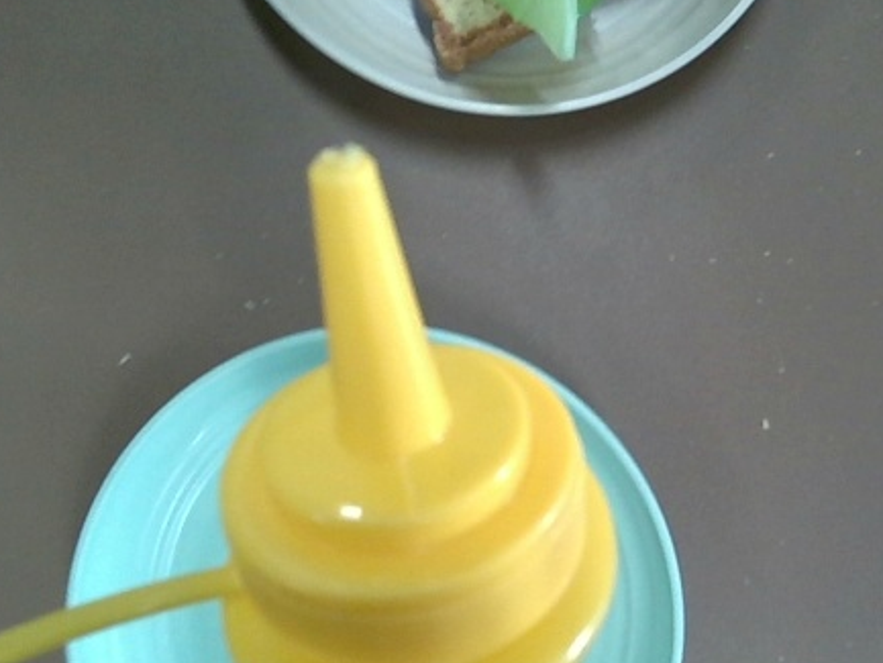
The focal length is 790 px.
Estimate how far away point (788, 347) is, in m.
0.283
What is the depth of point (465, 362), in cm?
11.4
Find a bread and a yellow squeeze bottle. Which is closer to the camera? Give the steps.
Bread: pixel (470, 25), depth ≈ 24.9 cm
Yellow squeeze bottle: pixel (414, 504), depth ≈ 9.7 cm
Depths: 9.7 < 24.9
Closer to the camera: yellow squeeze bottle
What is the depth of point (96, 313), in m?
0.267
